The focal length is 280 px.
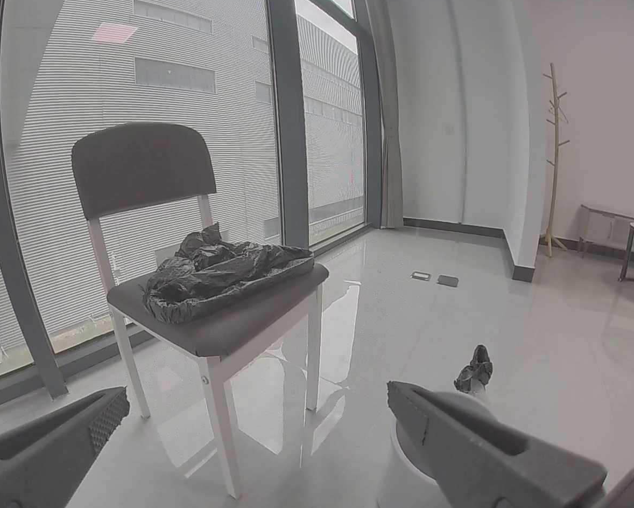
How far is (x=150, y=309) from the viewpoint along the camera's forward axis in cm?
36.8

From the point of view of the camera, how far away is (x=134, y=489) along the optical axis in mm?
425

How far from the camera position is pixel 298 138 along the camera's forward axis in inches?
62.68

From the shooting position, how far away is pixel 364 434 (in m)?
0.686

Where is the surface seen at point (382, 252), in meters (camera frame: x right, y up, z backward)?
(0.517, 0.012, -2.234)

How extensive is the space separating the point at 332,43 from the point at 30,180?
7.930ft

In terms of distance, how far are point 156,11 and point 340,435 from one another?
1.717 meters

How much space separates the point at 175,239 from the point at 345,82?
2131 mm

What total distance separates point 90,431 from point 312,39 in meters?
2.428

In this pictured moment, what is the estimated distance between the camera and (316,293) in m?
0.642

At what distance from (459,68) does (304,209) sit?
7.656 feet

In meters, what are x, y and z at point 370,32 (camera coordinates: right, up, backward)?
(0.662, 2.228, -2.435)

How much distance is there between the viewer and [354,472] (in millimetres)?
573

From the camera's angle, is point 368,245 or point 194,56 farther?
point 368,245

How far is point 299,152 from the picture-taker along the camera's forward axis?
5.299 ft

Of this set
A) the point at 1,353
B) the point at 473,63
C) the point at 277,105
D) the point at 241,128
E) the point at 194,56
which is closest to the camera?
the point at 1,353

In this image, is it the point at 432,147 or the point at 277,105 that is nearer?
the point at 277,105

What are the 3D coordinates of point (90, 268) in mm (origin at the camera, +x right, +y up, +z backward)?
(-823, -56, -803)

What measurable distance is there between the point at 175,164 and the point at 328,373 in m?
0.807

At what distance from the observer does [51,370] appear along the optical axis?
57.6cm

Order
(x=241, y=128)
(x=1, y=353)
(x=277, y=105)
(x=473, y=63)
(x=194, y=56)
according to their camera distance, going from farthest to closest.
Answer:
(x=473, y=63), (x=277, y=105), (x=241, y=128), (x=194, y=56), (x=1, y=353)

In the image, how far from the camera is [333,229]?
2.417 m

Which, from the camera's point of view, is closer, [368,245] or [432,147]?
[368,245]
